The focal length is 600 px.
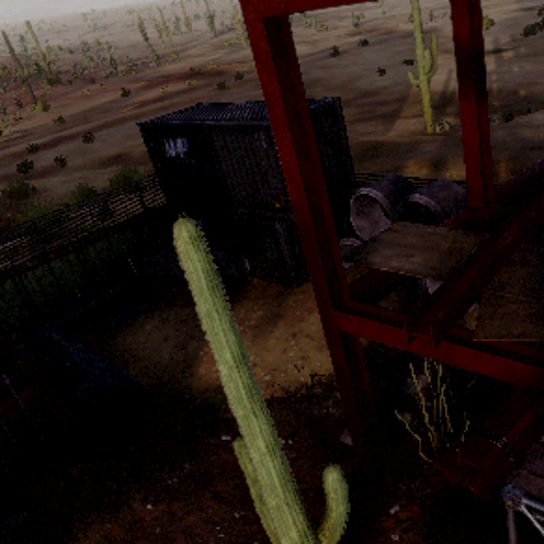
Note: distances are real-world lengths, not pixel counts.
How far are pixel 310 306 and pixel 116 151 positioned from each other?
1835 inches

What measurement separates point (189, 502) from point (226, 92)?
75.3m

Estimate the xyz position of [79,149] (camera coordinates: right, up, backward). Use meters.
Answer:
(-17.55, 11.03, -63.75)

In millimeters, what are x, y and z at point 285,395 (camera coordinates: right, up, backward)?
(347, -2899, -13772)

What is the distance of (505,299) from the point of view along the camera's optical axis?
7.46m

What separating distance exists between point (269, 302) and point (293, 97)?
10138 millimetres

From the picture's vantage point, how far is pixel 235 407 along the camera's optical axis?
6.11 metres

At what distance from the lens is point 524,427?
31.2 feet

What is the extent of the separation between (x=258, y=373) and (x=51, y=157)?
54.1 metres

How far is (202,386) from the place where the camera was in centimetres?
1496

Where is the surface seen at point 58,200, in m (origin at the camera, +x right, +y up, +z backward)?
(-14.70, 4.71, -47.82)

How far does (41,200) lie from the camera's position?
160 ft

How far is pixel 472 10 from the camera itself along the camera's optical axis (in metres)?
9.68

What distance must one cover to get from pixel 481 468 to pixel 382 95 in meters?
55.6

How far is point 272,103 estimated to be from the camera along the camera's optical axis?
759cm

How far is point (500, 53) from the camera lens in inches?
2735

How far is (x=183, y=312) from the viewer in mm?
18591
